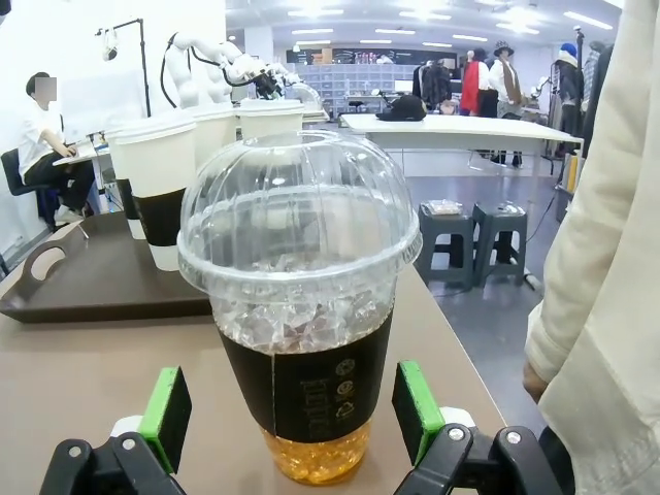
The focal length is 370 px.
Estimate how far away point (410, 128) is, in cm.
150.9
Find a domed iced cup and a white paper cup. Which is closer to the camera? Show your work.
Domed iced cup: at (299, 236), depth ≈ 11.4 cm
White paper cup: at (264, 118), depth ≈ 43.2 cm
Depths: 11.4 < 43.2
Answer: domed iced cup
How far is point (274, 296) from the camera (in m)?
0.11
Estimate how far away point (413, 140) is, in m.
1.53
